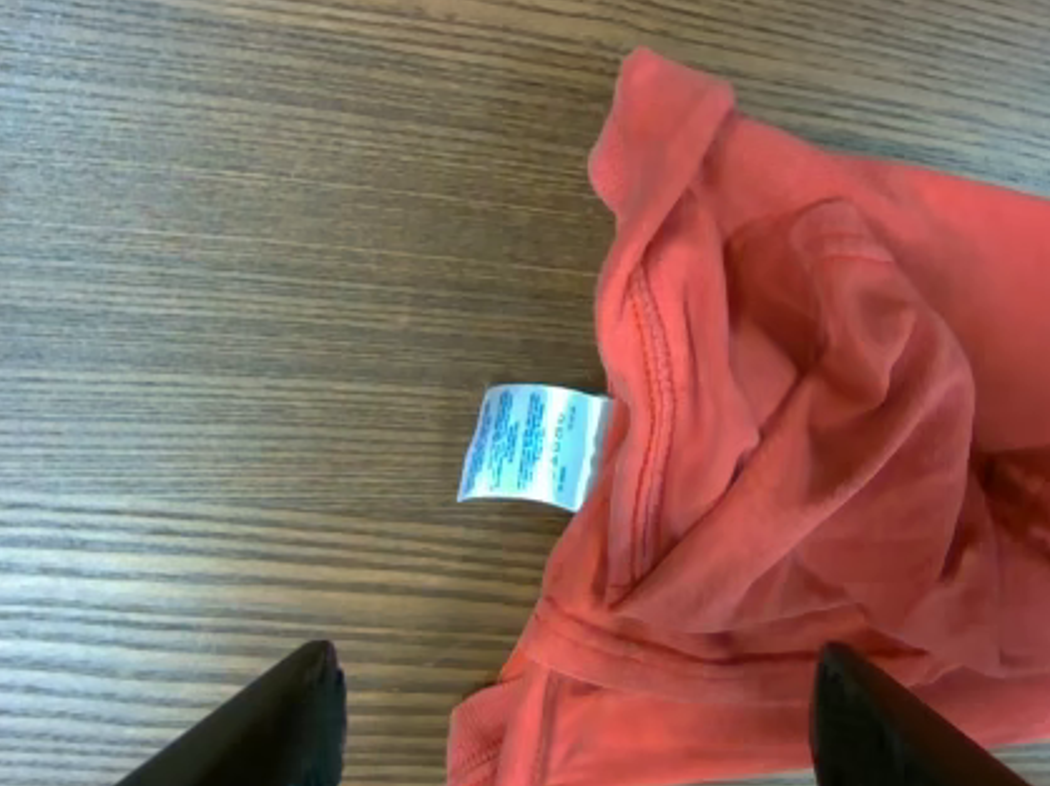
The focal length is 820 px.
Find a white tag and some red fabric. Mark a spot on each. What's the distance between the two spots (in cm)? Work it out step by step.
White tag: pixel (541, 425), depth: about 21.9 cm
Red fabric: pixel (965, 463), depth: about 22.6 cm
Gap in the image plane: about 11.8 cm
Depth gap = 22.6 - 21.9 = 0.7 cm
Distance = sqrt(gap in the image plane^2 + depth gap^2) = sqrt(11.8^2 + 0.7^2) = 11.8 cm
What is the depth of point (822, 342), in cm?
21.6
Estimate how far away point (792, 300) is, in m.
0.216
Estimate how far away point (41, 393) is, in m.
0.194
